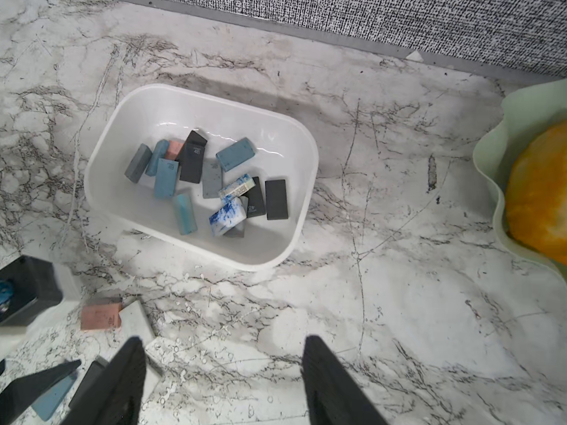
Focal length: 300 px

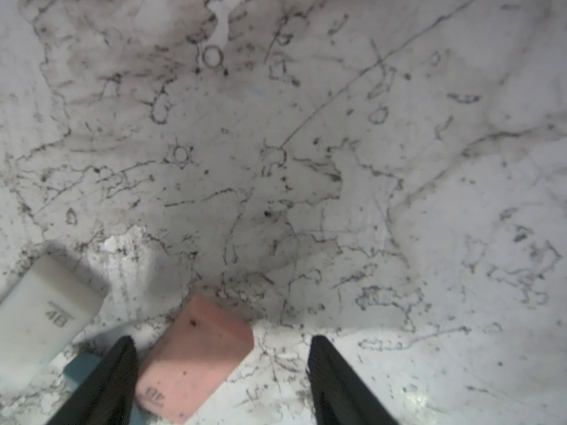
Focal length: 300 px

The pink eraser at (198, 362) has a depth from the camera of 103 millimeters.
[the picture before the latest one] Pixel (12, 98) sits 384 millimeters from the camera.
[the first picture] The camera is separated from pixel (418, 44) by 416 millimeters.
